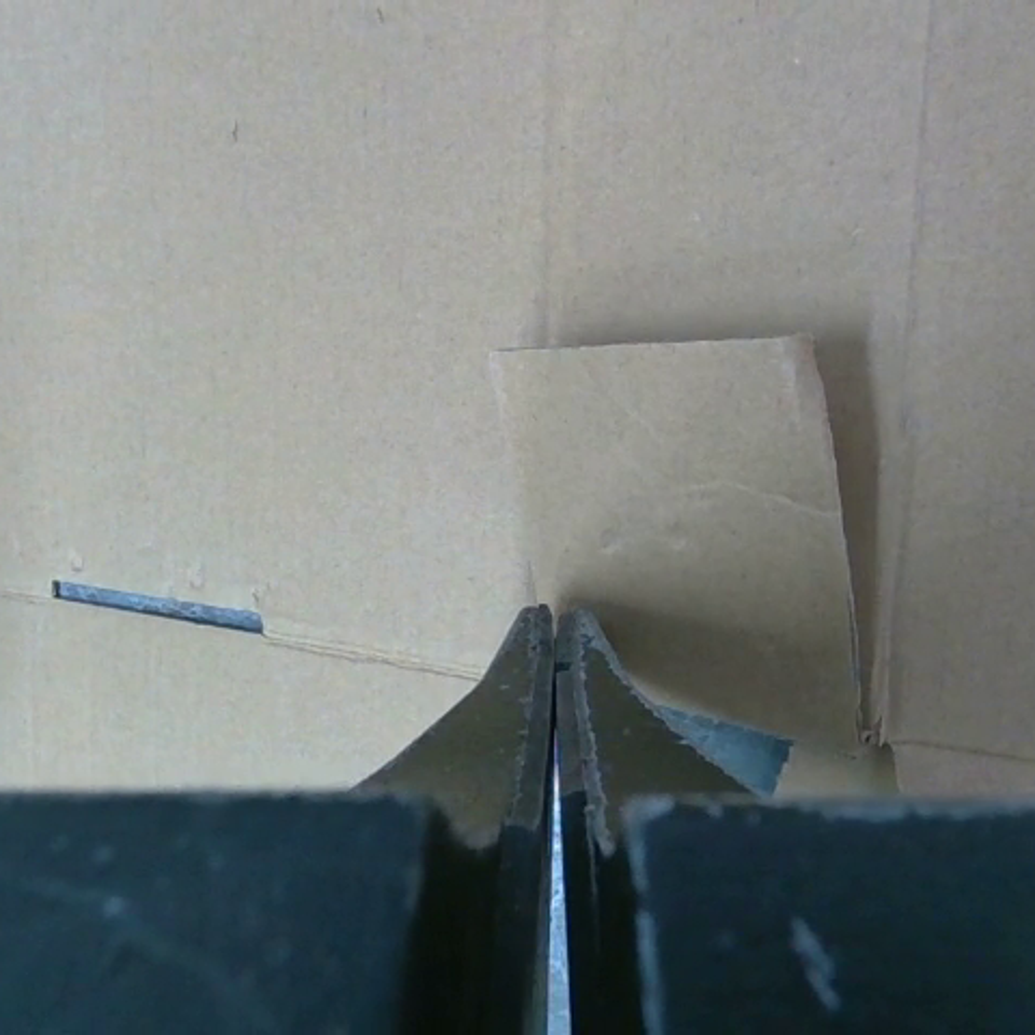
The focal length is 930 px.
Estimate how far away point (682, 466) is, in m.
0.145
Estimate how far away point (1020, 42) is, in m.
0.127
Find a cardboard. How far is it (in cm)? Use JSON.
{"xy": [669, 440], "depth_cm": 14.6}
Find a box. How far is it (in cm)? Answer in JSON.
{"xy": [111, 259], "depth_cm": 19.6}
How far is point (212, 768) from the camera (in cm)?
19.7
